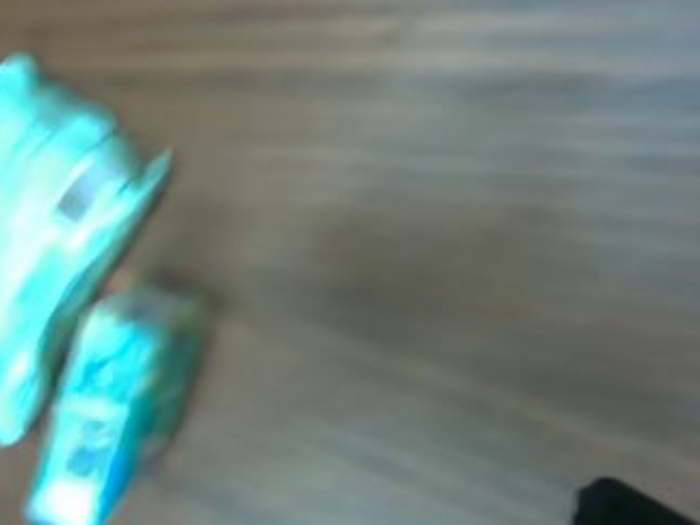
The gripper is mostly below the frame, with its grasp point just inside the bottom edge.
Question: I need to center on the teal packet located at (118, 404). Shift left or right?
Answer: Left.

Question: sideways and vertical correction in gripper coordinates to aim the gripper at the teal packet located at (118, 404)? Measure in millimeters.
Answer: Go 40 mm to the left and 61 mm down.

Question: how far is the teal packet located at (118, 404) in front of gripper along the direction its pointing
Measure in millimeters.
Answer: 105 mm in the pointing direction.

